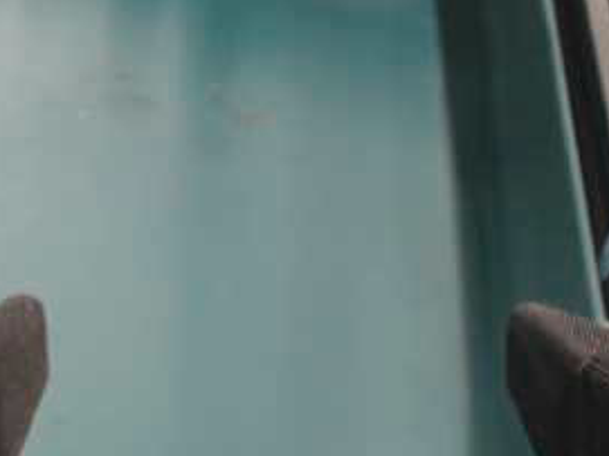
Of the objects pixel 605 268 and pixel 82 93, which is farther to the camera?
pixel 82 93

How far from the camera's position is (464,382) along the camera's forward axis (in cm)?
31.7

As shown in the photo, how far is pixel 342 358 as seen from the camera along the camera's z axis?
31.5cm

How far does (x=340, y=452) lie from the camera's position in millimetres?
296

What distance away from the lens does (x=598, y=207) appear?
335 mm

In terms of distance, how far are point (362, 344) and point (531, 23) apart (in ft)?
0.467

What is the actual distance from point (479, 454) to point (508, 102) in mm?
123

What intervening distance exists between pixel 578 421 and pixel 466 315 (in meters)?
0.185

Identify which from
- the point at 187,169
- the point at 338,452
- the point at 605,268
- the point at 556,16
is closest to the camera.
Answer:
the point at 338,452

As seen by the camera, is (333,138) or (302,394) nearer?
(302,394)

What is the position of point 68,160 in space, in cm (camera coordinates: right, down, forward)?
(-5.7, -1.6, 34.2)

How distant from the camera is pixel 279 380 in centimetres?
30.7

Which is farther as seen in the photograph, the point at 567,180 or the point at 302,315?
the point at 567,180

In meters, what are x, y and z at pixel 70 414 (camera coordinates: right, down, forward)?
(-0.048, 0.038, 0.289)

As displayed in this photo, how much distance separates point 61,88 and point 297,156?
0.062 metres

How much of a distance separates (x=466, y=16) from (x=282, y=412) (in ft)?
0.530

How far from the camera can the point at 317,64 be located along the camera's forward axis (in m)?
0.388

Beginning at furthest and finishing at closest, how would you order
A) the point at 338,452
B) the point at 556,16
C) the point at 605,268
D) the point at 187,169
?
the point at 556,16 > the point at 187,169 > the point at 605,268 > the point at 338,452

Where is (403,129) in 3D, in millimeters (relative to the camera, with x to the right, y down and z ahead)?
(26, -26, 376)

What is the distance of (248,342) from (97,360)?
0.111ft

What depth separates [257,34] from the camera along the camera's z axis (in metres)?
0.392

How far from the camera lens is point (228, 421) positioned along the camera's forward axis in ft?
0.972

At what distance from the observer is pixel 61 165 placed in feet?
1.115
